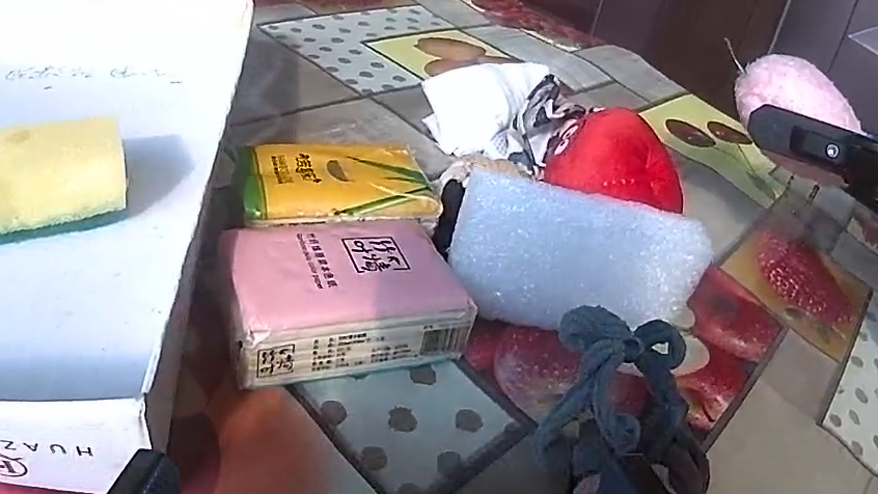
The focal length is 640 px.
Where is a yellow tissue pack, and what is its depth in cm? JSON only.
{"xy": [340, 185], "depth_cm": 22.6}
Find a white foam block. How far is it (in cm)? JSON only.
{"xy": [579, 252], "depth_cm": 20.7}
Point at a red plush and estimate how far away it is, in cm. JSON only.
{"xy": [615, 164], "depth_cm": 23.1}
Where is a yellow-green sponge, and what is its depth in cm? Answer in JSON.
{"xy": [50, 180], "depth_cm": 20.1}
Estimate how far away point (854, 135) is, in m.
0.188
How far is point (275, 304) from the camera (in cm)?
17.7
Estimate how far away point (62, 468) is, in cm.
13.6
